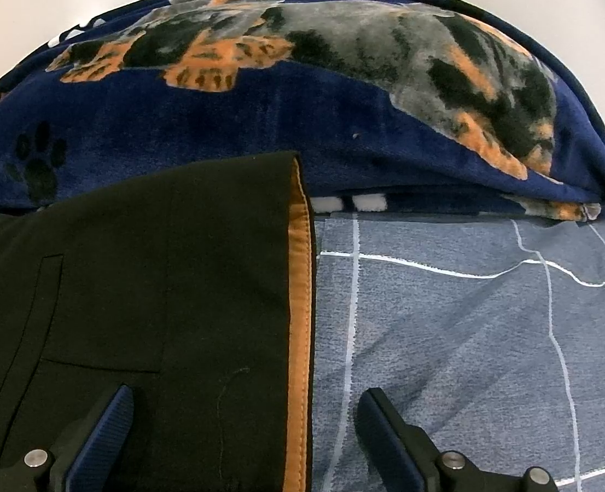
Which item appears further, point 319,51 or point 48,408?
point 319,51

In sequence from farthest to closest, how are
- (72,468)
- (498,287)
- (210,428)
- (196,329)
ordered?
(498,287) > (196,329) > (210,428) > (72,468)

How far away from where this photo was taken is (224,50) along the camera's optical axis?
0.601 ft

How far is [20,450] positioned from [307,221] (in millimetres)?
140

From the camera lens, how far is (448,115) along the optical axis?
0.181 meters

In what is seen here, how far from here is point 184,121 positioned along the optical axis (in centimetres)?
18.3

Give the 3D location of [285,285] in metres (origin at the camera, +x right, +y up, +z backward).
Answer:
(-0.005, -0.013, -0.110)

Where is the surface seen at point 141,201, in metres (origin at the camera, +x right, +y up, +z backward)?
(-0.067, 0.021, -0.132)

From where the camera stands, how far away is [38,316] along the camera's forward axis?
0.118m

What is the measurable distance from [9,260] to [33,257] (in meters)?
0.021

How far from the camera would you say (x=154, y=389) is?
9.6 centimetres

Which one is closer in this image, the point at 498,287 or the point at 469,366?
the point at 469,366

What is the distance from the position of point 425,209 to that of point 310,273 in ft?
0.403

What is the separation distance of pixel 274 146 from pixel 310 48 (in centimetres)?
6.6

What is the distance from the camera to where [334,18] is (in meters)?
0.188

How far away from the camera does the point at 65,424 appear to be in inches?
3.36

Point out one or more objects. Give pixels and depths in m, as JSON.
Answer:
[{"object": "orange-lined waistband", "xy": [298, 367], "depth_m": 0.097}]

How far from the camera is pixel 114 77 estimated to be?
188mm
